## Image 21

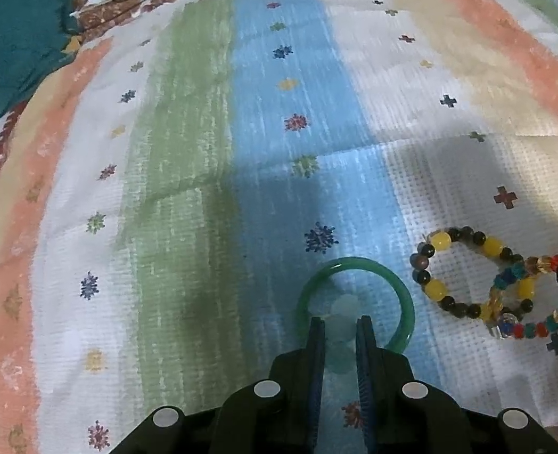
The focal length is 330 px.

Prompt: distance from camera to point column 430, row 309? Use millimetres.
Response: 183

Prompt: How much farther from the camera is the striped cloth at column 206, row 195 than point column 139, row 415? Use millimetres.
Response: 70

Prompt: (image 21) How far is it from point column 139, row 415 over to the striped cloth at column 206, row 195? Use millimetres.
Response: 168

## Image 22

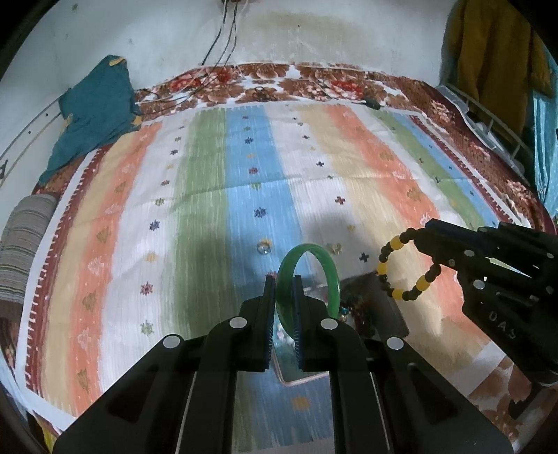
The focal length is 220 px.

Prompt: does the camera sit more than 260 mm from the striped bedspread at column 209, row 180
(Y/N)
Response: Y

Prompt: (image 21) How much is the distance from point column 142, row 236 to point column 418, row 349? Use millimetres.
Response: 213

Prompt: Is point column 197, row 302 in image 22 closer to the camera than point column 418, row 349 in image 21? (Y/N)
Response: N

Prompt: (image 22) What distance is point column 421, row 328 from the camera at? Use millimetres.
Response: 235

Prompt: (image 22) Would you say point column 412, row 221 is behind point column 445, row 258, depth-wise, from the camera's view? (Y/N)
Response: Y

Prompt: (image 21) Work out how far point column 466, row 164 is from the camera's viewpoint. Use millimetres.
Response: 218

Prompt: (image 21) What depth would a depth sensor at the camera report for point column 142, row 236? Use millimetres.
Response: 244

